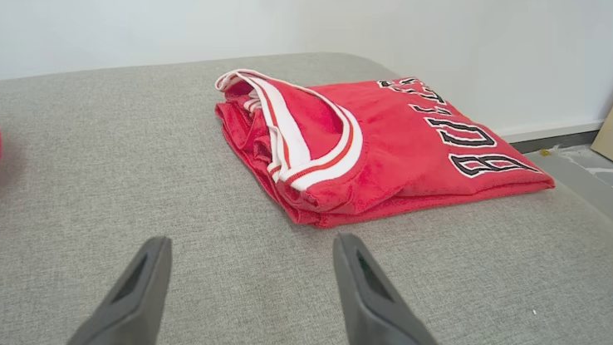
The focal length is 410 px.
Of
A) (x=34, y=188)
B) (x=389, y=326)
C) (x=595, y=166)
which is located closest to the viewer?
(x=389, y=326)

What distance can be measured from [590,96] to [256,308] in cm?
105.0

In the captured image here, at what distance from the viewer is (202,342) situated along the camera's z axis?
17.6 centimetres

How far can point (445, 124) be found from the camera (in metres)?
0.31

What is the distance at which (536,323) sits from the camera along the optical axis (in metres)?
0.21

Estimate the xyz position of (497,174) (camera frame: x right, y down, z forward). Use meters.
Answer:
(0.128, 0.002, 0.287)

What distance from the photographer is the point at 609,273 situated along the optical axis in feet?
0.81

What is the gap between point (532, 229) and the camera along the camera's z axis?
26.5 centimetres

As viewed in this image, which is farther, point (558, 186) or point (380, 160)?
point (558, 186)

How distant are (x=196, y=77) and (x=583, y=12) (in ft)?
2.60

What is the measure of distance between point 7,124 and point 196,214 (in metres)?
0.19

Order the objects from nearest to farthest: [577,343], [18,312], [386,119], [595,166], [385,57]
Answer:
[18,312]
[577,343]
[386,119]
[385,57]
[595,166]

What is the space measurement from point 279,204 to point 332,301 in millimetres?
73

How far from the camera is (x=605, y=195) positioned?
2.930 feet

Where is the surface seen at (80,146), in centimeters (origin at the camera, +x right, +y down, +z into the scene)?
(-16.2, -2.0, 28.1)

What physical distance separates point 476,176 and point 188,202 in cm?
19.0

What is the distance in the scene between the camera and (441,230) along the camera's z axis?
25.2cm

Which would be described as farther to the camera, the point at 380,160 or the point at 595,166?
the point at 595,166

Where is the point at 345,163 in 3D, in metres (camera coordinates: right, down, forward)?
(0.022, -0.005, 0.242)

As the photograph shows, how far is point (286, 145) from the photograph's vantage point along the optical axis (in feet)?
0.84

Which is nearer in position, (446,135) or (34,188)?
(34,188)

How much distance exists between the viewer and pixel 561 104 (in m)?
0.97

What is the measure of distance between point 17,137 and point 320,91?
23.4 cm
